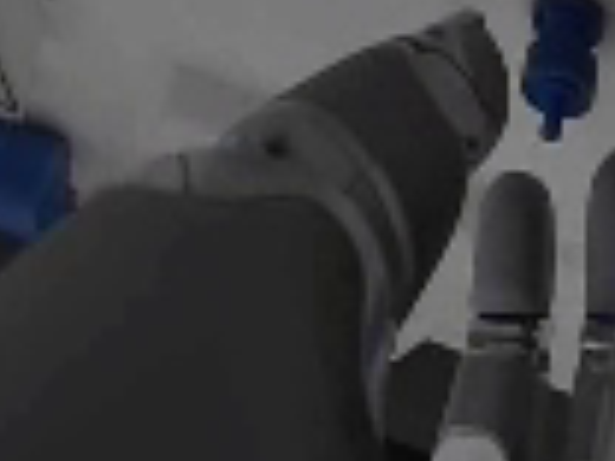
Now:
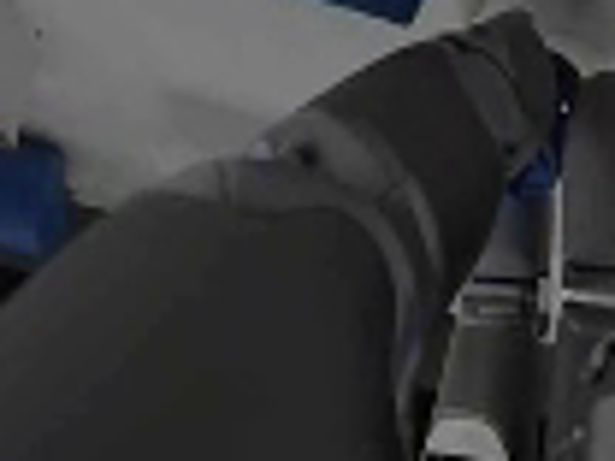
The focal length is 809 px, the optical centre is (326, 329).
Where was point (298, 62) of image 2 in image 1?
[292, 35]
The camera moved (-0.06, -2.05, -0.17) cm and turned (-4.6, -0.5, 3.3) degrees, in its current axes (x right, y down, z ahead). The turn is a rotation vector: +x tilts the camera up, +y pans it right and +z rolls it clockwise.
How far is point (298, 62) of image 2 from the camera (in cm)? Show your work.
In image 1: (292, 35)
Lens distortion: too large to triangulate
Depth by eye ≈ 16.9 cm
